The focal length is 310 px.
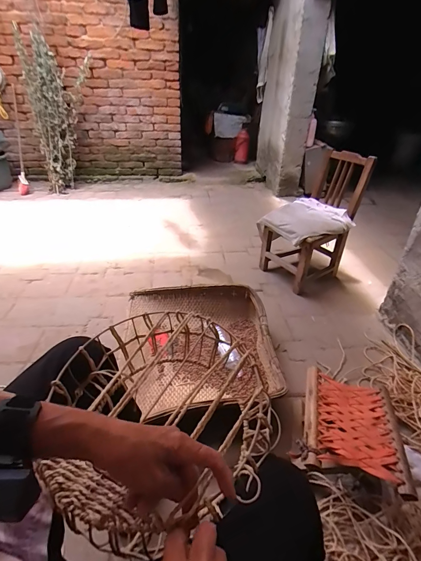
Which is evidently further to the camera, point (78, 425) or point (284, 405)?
point (284, 405)

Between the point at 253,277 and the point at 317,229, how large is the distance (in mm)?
423

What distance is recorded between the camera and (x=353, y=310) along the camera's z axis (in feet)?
4.895

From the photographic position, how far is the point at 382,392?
85.8 cm

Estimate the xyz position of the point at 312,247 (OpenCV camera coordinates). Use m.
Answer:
(0.476, -0.153, 1.425)

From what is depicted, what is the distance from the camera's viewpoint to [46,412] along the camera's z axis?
28.0 centimetres

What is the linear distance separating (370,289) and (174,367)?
1147 millimetres

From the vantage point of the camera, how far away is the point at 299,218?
1540 mm

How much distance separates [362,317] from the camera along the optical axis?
1.447m

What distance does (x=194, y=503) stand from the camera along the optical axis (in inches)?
12.37

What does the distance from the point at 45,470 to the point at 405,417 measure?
3.405ft

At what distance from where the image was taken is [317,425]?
0.752 m

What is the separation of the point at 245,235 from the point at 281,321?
1.066 meters

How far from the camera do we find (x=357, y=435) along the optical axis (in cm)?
73.7

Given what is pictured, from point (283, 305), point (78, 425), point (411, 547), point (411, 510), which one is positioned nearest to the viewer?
point (78, 425)

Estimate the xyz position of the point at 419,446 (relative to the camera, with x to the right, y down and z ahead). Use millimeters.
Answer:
(605, 483, 886)

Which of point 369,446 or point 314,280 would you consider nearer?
point 369,446

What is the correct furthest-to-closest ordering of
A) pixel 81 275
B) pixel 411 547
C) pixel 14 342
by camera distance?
pixel 81 275 → pixel 14 342 → pixel 411 547

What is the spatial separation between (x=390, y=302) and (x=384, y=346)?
0.662 feet

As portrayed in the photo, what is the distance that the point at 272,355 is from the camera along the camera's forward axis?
1.058 meters

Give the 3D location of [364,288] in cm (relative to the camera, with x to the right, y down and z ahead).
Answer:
(82.8, 4.4, 164.3)

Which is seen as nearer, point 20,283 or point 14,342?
point 14,342

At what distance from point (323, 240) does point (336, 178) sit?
15.94 inches
